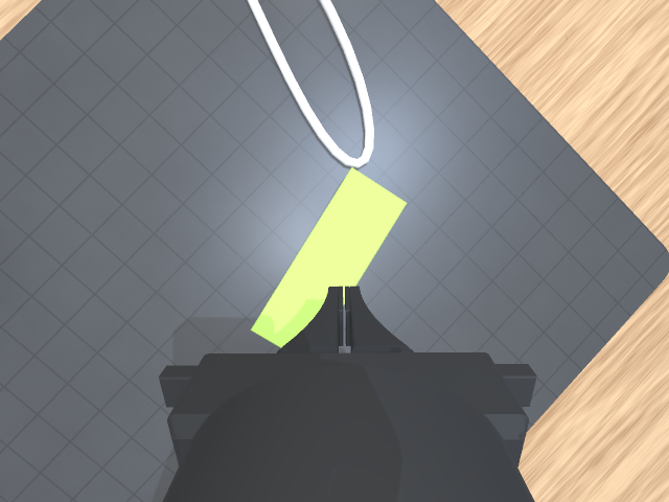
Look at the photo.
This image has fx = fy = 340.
Input: i need the depth for the block near 330,255
Roughly is fine.
Output: Approx. 20 centimetres.
Input: Give me the range from the camera to point 230,85. Roughly is fine.
Output: Approx. 21 centimetres.
Input: How far is point 317,165 from me, looking through this camera? Roughly is fine.
Output: Approx. 21 centimetres.
